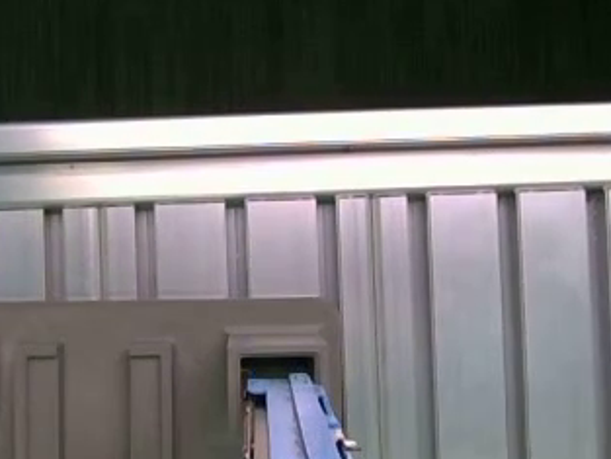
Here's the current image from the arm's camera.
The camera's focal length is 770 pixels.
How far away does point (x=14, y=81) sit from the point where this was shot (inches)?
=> Approx. 45 inches.
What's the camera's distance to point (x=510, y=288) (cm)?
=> Approx. 35 centimeters.
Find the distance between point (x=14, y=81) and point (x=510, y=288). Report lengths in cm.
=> Approx. 98 centimeters.
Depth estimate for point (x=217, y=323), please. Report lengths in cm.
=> Approx. 33 centimeters.
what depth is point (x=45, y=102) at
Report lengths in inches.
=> Approx. 45 inches.
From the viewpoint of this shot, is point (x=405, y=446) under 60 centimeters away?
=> Yes.
